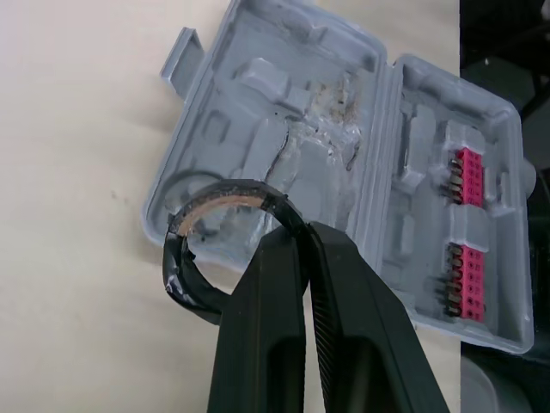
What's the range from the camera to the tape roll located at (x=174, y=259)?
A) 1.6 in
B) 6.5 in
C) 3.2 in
C) 3.2 in
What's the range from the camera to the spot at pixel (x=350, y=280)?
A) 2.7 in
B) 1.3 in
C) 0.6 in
A) 2.7 in
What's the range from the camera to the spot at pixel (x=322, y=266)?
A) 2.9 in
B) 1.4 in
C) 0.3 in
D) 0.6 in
A) 2.9 in
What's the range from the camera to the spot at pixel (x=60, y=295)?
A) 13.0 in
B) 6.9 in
B) 6.9 in
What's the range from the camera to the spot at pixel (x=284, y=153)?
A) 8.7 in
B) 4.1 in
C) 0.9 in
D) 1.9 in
A) 8.7 in
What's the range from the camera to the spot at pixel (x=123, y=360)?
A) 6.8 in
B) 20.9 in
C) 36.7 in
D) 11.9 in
A) 6.8 in
